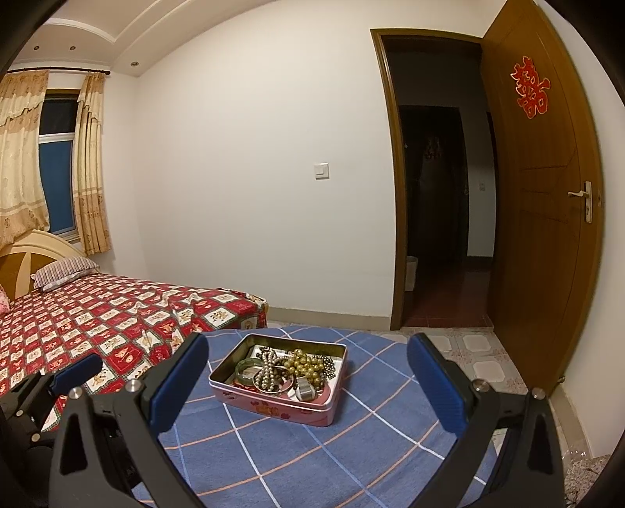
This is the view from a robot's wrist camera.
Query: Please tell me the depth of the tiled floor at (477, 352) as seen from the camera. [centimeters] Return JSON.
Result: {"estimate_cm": 109.6}
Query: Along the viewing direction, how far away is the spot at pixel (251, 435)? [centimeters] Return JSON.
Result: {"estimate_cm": 26.6}
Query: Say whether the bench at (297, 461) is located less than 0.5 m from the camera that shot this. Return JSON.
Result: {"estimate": true}
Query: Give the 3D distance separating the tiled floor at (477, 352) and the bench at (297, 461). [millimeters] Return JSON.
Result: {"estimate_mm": 1385}
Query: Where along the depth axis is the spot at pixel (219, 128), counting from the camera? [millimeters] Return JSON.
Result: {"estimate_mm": 1471}
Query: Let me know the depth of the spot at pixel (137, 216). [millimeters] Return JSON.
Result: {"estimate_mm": 1986}
